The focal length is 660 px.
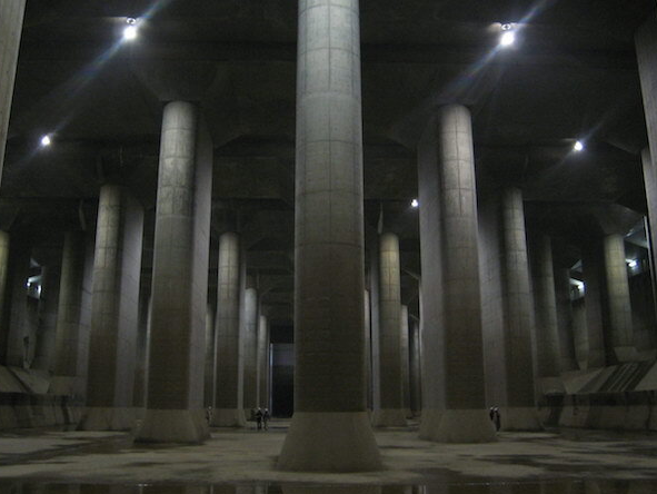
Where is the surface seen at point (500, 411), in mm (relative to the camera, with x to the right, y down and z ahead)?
(8101, 7700, 31488)

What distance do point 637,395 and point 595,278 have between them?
1326cm

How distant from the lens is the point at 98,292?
98.2 feet

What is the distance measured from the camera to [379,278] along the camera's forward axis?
40385mm

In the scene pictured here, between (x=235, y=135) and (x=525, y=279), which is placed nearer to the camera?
(x=235, y=135)

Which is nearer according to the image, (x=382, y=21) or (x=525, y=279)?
(x=382, y=21)

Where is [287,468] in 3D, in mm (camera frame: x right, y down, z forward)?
(-756, 4044, 12152)

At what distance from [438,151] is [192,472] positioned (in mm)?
16188

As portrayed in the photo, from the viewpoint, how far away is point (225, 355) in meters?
39.1

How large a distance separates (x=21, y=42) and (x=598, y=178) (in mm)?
27296

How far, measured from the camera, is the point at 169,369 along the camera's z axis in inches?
854

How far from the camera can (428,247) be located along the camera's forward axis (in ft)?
85.1

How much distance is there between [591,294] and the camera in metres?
43.7

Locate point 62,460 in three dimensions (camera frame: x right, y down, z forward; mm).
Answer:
(-5596, 4475, 13857)

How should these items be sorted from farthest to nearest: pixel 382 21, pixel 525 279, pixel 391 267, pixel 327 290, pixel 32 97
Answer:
1. pixel 391 267
2. pixel 525 279
3. pixel 32 97
4. pixel 382 21
5. pixel 327 290

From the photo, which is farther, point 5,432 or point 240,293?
point 240,293

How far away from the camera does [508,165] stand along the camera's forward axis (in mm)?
31660

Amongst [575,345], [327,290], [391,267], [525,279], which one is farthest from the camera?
[575,345]

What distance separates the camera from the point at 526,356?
31.7 m

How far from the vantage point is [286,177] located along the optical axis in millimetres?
31959

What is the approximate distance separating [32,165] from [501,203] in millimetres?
23042

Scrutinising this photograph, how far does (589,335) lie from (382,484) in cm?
3804

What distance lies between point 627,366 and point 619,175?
11.5 meters
